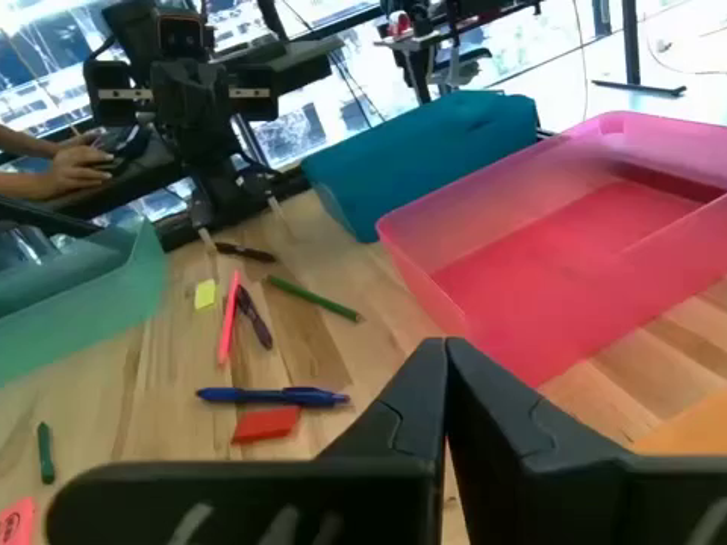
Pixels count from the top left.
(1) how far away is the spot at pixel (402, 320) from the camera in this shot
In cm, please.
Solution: The depth is 40.1 cm.
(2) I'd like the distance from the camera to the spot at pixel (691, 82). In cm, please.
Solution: It's 294.8 cm away.
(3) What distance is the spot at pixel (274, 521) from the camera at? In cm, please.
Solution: Close to 3.7 cm.
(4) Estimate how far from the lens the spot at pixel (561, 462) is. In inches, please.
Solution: Maybe 2.2 in.
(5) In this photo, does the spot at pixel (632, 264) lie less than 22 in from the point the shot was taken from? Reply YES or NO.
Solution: YES
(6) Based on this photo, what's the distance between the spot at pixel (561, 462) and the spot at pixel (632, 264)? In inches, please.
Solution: approx 9.8 in
